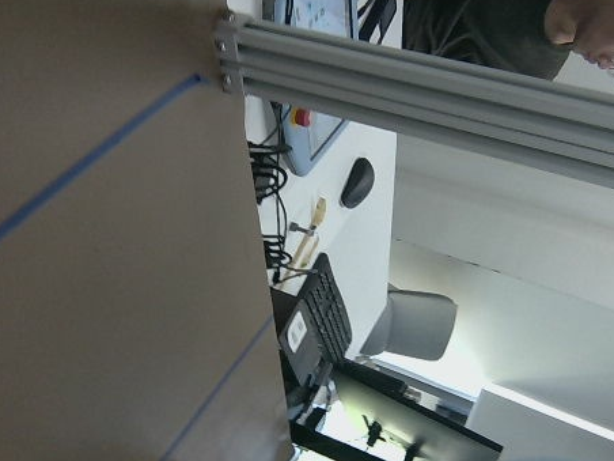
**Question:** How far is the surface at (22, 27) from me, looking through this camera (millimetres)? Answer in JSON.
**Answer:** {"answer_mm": 392}

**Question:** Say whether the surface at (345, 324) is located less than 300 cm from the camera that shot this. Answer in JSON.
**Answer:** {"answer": true}

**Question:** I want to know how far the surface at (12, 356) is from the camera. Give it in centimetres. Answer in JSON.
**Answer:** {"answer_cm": 46.0}

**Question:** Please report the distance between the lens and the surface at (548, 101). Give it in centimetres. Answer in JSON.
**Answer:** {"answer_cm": 44.1}

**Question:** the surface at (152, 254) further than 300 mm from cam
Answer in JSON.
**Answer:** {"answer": true}

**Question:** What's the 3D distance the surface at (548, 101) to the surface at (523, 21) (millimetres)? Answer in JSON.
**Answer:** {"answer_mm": 1219}

